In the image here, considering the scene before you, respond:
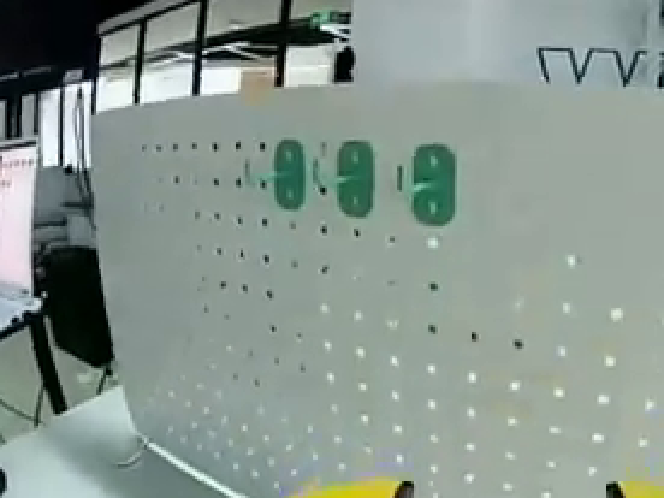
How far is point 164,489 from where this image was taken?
18.89 inches

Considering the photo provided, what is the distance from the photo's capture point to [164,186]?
41.6cm

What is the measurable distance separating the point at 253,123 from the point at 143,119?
5.79 inches

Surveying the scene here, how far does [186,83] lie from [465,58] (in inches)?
127.90

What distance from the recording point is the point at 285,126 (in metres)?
0.324

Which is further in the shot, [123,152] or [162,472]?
[162,472]

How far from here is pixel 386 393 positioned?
319 mm

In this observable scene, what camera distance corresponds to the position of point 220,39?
14.592 feet

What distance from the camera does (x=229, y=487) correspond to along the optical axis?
46.8 cm

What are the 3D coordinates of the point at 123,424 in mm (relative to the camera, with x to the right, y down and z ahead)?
(-288, 219, 602)

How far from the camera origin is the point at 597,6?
7.210ft

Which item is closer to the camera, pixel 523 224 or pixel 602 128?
pixel 602 128

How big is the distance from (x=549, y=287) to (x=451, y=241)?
0.193ft

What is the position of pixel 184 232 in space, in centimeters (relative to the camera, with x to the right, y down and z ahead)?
(-12.4, -1.3, 40.9)

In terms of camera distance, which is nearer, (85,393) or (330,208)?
(330,208)

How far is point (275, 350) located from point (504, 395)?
0.172m

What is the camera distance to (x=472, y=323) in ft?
0.892

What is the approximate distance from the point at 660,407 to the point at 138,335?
46.6cm

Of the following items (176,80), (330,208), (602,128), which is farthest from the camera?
(176,80)

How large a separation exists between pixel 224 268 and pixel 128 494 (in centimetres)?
29.2

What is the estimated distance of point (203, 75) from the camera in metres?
4.665

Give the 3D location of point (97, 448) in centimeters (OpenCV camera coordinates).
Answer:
(-30.7, 23.3, 54.8)

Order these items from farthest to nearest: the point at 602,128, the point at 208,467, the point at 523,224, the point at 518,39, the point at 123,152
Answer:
the point at 518,39
the point at 208,467
the point at 123,152
the point at 523,224
the point at 602,128
